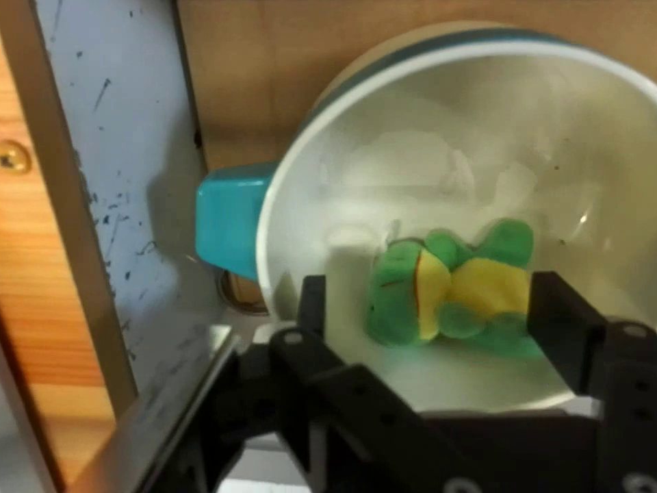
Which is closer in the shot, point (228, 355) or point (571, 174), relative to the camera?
point (228, 355)

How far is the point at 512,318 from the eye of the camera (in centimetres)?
16.2

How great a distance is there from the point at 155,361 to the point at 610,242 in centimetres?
15.6

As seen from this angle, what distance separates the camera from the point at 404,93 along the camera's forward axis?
0.168 m

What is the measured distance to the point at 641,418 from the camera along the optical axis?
0.265 feet

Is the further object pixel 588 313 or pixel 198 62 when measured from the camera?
pixel 198 62

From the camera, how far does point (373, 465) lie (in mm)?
76

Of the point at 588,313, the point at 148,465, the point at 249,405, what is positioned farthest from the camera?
the point at 588,313

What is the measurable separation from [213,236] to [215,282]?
68 mm

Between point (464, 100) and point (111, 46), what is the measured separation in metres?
0.109

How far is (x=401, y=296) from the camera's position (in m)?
0.172

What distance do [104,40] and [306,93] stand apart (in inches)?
2.70

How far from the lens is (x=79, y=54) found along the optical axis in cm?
12.5

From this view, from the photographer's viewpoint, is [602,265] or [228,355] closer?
[228,355]

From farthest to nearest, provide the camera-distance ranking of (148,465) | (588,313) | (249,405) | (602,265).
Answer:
(602,265)
(588,313)
(249,405)
(148,465)

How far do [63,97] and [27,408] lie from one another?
90mm

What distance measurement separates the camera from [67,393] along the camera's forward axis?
14.5cm

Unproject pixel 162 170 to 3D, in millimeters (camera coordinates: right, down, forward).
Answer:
(-55, -25, 169)

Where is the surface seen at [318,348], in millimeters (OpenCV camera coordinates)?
(-2, 23, 111)

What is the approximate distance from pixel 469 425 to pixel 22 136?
0.109 metres

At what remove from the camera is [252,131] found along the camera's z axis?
0.190 m

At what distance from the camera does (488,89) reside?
0.538ft

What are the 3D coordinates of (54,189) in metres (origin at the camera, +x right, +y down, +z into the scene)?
(-0.063, -0.013, 0.119)
